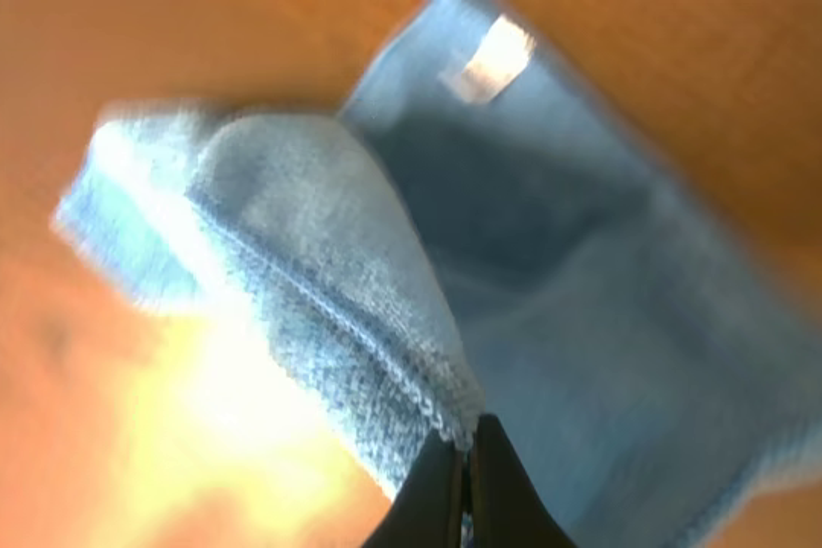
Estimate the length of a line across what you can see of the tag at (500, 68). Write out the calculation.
Physical span ≈ 2.2 cm
Edges: (476, 51), (514, 79)
Span in the image = sqrt((514 - 476)^2 + (79 - 51)^2) = 47 px
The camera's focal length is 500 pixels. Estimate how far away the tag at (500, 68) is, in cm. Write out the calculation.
Distance from the camera = focal length * physical span / span in the image = 500 * 2.2 / 47 = 23.4 cm
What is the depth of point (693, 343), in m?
0.235
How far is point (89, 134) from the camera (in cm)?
26.3
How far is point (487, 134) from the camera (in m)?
0.235
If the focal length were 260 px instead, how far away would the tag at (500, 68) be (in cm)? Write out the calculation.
Distance from the camera = focal length * physical span / span in the image = 260 * 2.2 / 47 = 12.2 cm
